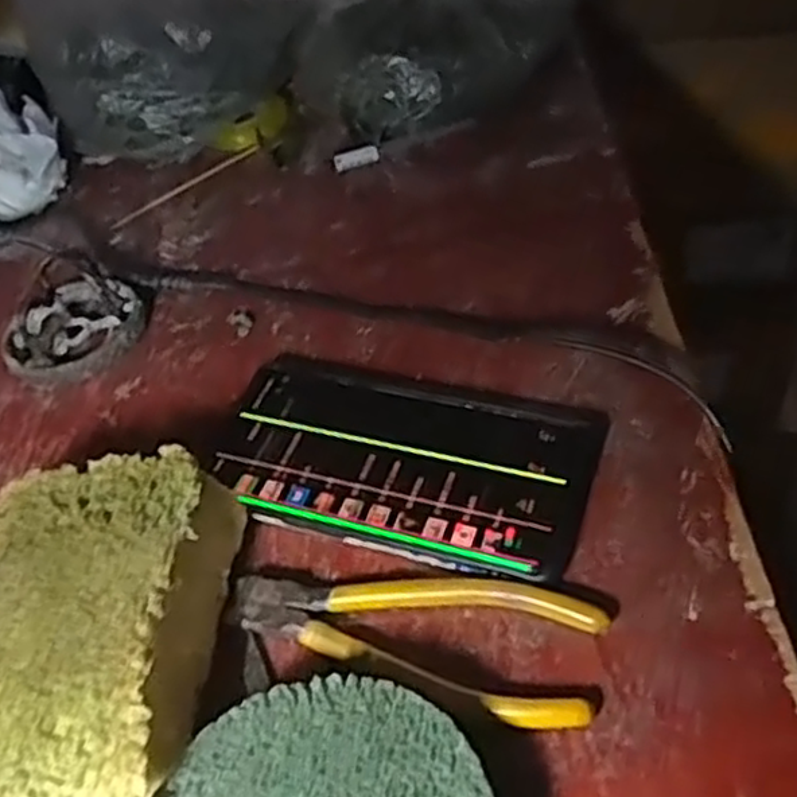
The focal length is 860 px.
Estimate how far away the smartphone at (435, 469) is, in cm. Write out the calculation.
Edge pixels: (225, 434), (587, 502)
Real size parallel to the image plane ~ 16.1 cm
Size in the image = sqrt((587 - 225)**2 + (502 - 434)**2) = 368 px
Distance from the camera = focal length * real size / size in the image = 860 * 16.1 / 368 = 37.6 cm
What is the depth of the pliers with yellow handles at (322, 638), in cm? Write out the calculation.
Edge pixels: (238, 622), (597, 708)
Real size parallel to the image plane ~ 13.8 cm
Size in the image = sqrt((597 - 238)**2 + (708 - 622)**2) = 369 px
Distance from the camera = focal length * real size / size in the image = 860 * 13.8 / 369 = 32.2 cm
